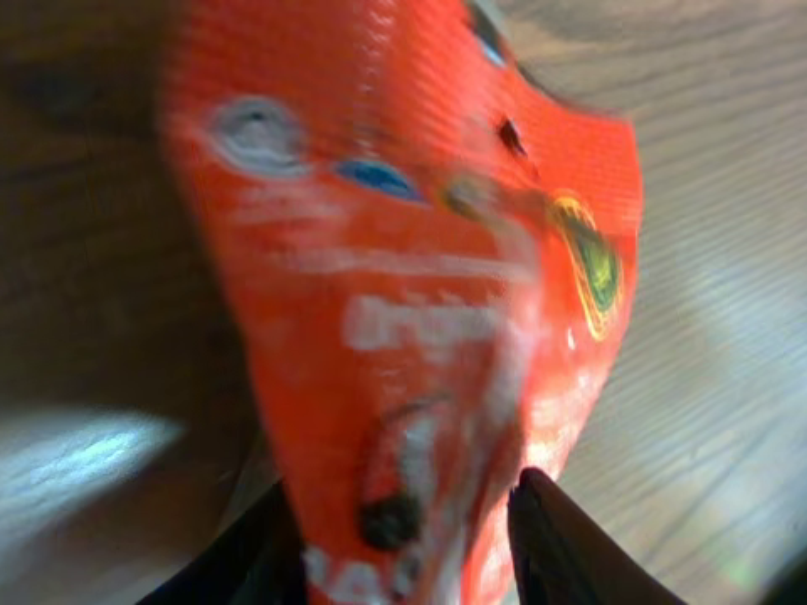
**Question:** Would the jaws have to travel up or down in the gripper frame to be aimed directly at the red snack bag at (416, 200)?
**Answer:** up

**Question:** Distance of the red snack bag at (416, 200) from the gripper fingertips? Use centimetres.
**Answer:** 5.1 centimetres

